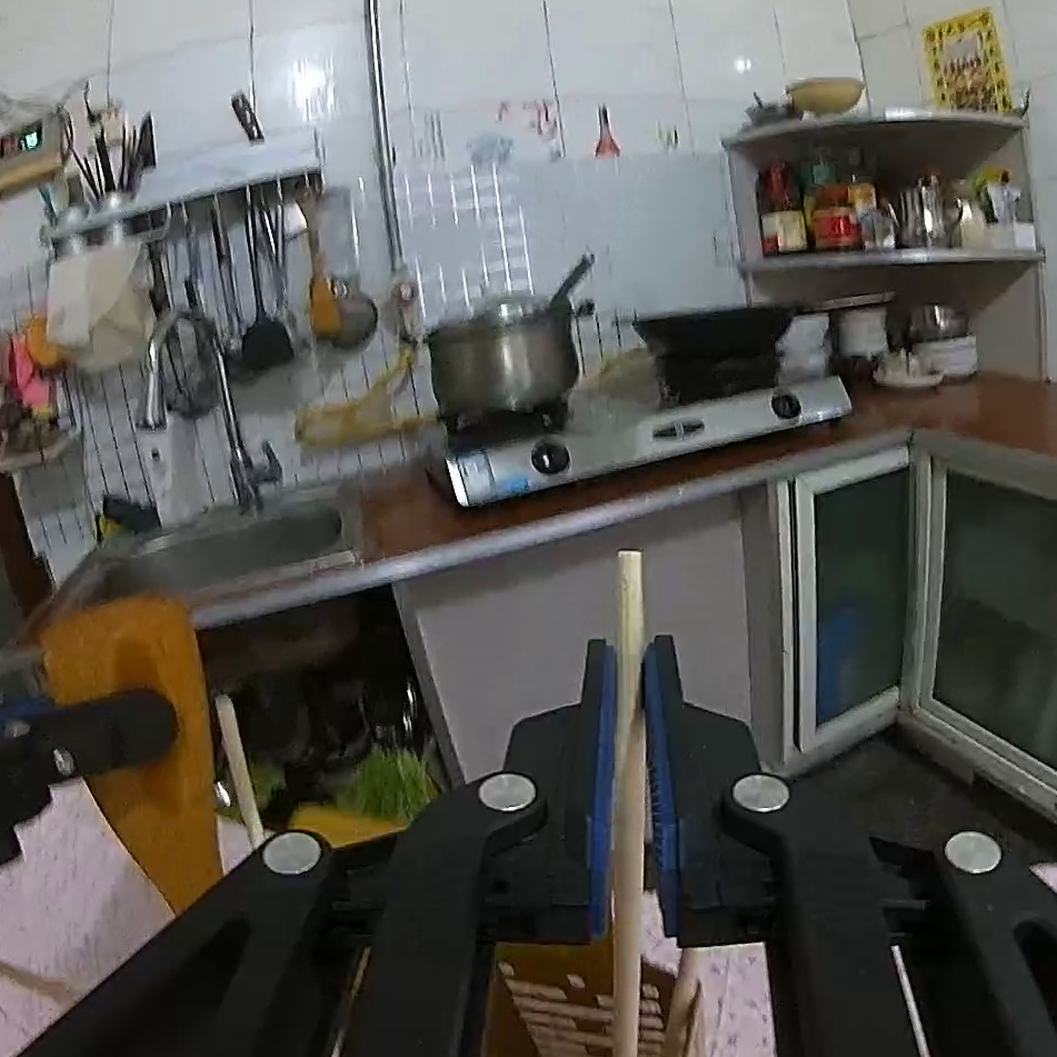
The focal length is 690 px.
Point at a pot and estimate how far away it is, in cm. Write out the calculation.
Position in the image: (511, 357)
Edges: (498, 297), (547, 404)
Size in pixels = sqrt((547 - 498)^2 + (404 - 297)^2) = 118 px
True size: about 18.3 cm
Distance = focal length * true size / size in pixels = 690 * 18.3 / 118 = 107.0 cm
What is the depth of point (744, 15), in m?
1.441
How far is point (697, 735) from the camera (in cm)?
9.4
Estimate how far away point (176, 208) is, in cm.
100.8
